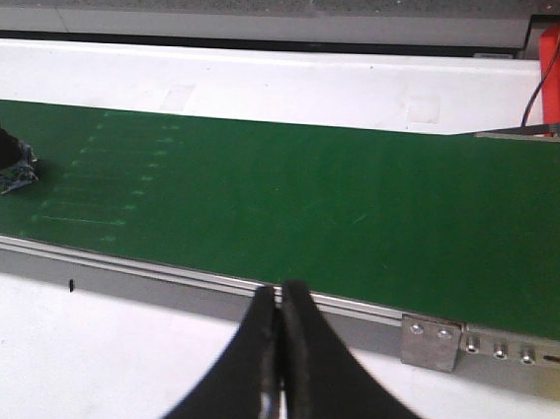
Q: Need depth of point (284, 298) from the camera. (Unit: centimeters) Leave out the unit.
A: 10.5
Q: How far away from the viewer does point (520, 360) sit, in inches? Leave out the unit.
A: 10.7
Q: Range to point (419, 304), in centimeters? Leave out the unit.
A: 28.8
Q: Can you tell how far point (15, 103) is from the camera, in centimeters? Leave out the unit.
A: 48.4
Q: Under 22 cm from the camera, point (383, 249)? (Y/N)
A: N
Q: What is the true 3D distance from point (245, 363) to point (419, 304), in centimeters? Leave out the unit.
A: 22.8
